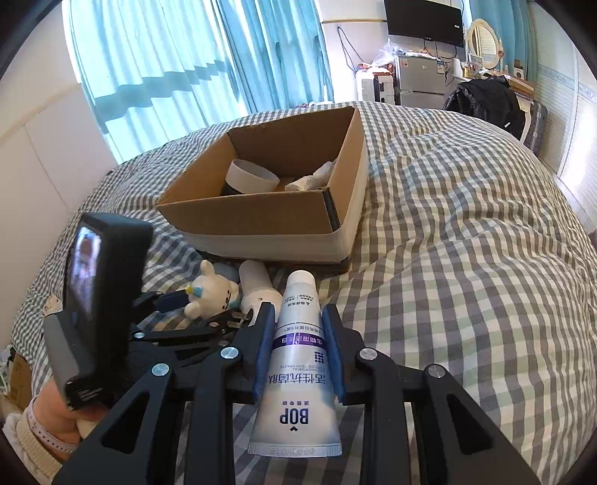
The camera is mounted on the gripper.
Where in the image can you see the checked bedspread? -> (466, 261)
Where in the image do you see a tape roll, and how far from the camera (in cm)? -> (250, 177), 29.4 cm
Point to the white BOP toothpaste tube. -> (297, 358)
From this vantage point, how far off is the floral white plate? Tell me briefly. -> There isn't a floral white plate in this view.
Locate any box and estimate the distance from the camera (cm). -> (276, 213), 18.6 cm
